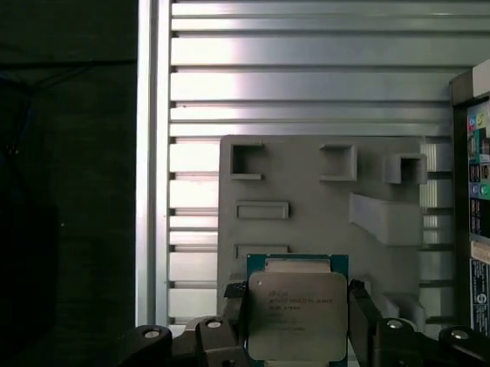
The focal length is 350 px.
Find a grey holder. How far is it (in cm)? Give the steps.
Position in the image: (394, 222)
Endpoints: (381, 242), (389, 201)
Span in the image = sqrt((389 - 381)**2 + (242 - 201)**2) = 42 px
True span ~ 2.9 cm
Depth = focal length * true span / span in the image = 350 * 2.9 / 42 = 24.2 cm
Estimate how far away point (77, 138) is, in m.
1.231
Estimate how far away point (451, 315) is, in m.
0.376
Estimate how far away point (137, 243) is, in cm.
38.0
